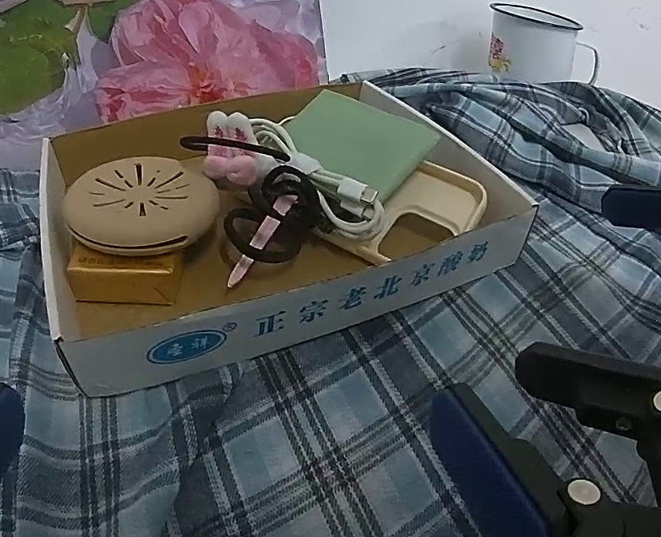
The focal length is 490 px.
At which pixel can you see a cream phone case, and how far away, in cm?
[439, 204], 27.2 cm

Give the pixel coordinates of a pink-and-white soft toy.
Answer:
[231,159]

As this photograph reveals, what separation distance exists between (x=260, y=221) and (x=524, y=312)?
14.8cm

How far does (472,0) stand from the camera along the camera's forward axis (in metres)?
0.51

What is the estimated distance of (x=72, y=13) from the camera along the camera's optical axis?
0.918 ft

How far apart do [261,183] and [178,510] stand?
16.7 cm

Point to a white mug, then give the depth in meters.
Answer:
(536, 42), 0.427 meters

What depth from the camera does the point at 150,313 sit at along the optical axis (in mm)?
220

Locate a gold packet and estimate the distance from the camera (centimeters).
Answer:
(125, 278), 21.3 centimeters

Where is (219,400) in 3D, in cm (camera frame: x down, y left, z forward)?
(5.2, 4.2, 18.5)

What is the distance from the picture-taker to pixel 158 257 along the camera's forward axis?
0.22 m

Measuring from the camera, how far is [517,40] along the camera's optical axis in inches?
17.18

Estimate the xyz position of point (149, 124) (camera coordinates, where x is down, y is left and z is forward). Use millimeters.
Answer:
(-95, 116, 296)

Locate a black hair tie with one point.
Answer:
[263,235]

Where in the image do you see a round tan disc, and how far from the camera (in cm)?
[141, 210], 22.3 cm

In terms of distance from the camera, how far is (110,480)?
0.501 ft

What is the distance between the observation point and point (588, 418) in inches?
4.51

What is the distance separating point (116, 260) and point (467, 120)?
26.7 cm

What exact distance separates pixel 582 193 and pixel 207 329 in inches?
11.01

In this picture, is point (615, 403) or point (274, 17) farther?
point (274, 17)

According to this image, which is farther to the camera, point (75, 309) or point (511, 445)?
point (75, 309)

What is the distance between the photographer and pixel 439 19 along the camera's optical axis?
508mm
